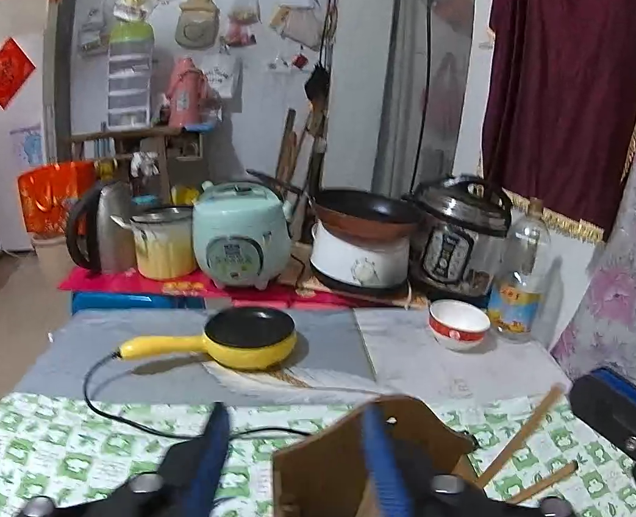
dist the red-and-white bowl at (x=458, y=324) to the green-checked tablecloth at (x=53, y=450)? Tell me briefly.
About 26.4 in, straight-line.
From this vantage point, how far off is pixel (x=611, y=410)? Tell me briefly.
Depth: 4.0 in.
What is the depth value of the red-and-white bowl at (x=458, y=324)? Tell me briefly.
It's 25.4 in away.
Please determine whether pixel (x=34, y=60) is closer to the camera than the green-checked tablecloth at (x=53, y=450).
nope
Is pixel (x=314, y=150) more distant from the camera than 70 in?
yep
How far is the yellow pan at (x=247, y=336) beyond the wooden utensil holder at (x=334, y=511) as seen from the camera? Tell me briefly.
Close to 13.8 in.
Depth estimate for pixel (x=47, y=288), please. Tell me briefly.
About 62.3 in.
